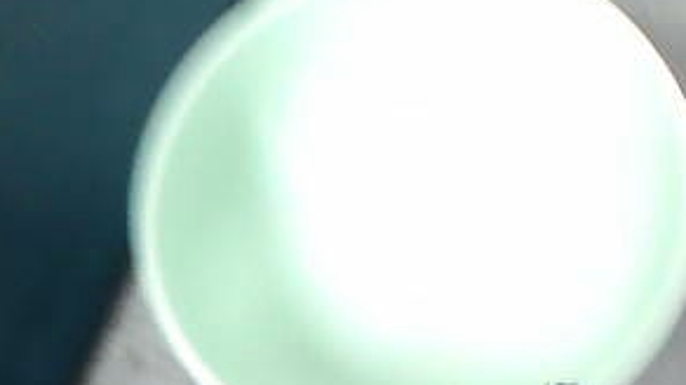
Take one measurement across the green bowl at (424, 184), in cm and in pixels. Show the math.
Real span ≈ 14.0 cm
Edge pixels: (184, 361), (651, 49)
Apparent span = √((651 - 184)² + (361 - 49)²) = 562 px
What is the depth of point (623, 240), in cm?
29.3
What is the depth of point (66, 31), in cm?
35.0
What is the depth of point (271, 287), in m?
0.308
